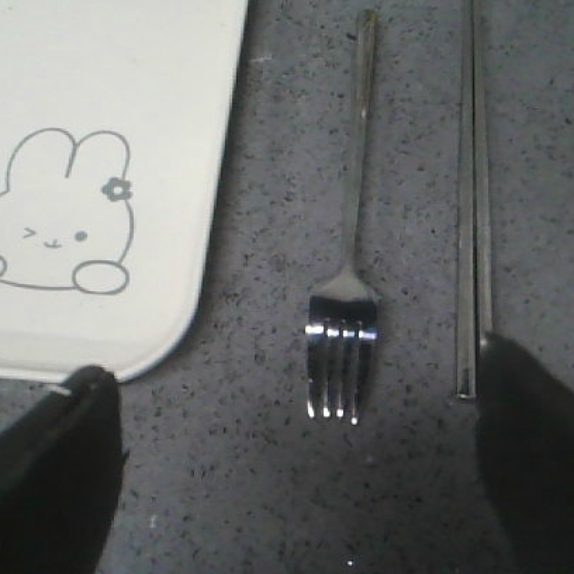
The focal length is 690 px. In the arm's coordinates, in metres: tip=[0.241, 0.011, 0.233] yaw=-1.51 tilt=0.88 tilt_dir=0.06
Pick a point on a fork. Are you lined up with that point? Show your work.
Fork: pixel (342, 331)
Where the gripper would land, going straight down: (309, 512)
Error right in the image ≈ 0.014 m
Error up in the image ≈ 0.058 m
Image right, in the arm's axes = (cos(yaw), sin(yaw)) = (cos(-1.51), sin(-1.51)) = (0.061, -0.998)
Image up, in the arm's axes = (-sin(yaw), cos(yaw)) = (0.998, 0.061)
Move = error right × image right + error up × image up = 0.014 × (0.061, -0.998) + 0.058 × (0.998, 0.061) = (0.059, -0.010) m
Target = tip + move = (0.241, 0.011) + (0.059, -0.010) = (0.300, 0.001) m
Length of the move = √(0.059² + (-0.010)²) = 0.060 m
Lined up (within 0.02 m)? 0.060 ≥ 0.02, so no
